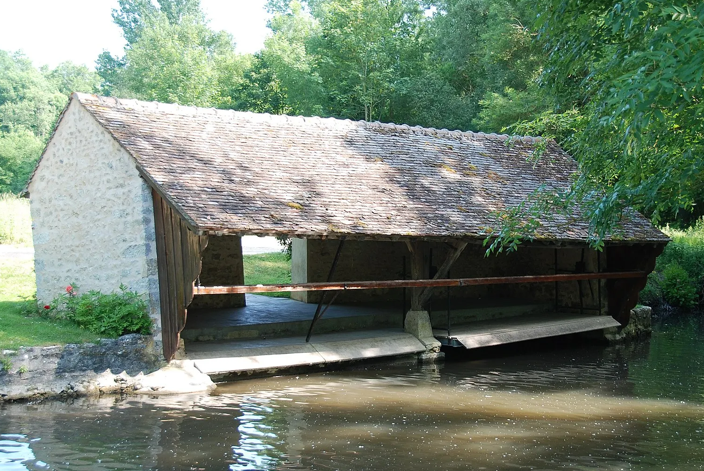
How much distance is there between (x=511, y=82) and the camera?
22.5m

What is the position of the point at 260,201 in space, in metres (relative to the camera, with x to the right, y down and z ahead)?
(-1.14, -0.43, 8.90)

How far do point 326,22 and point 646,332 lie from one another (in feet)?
64.3

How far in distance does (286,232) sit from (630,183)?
3.92 metres

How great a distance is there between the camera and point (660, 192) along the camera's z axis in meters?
6.15

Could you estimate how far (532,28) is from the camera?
560 cm

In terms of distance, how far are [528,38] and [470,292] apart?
1046 centimetres

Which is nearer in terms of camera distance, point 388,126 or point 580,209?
point 580,209

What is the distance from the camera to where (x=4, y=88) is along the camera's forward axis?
5045cm

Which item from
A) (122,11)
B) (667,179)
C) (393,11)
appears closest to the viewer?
(667,179)

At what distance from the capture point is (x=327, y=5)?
28.4 m

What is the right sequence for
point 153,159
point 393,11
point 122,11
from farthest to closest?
point 122,11, point 393,11, point 153,159

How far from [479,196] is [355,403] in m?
4.53

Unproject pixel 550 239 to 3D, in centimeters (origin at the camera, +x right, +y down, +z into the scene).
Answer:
(296, 6, 1026)

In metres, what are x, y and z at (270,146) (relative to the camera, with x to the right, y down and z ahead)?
(-1.21, -1.32, 10.62)

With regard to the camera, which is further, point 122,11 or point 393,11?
point 122,11

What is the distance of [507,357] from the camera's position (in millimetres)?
10979

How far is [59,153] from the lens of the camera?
1025 centimetres

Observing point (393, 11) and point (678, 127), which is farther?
point (393, 11)

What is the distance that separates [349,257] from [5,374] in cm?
671

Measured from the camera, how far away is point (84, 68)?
58.9 meters

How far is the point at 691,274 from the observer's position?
18.5 meters

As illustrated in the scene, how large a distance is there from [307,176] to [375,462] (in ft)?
16.6
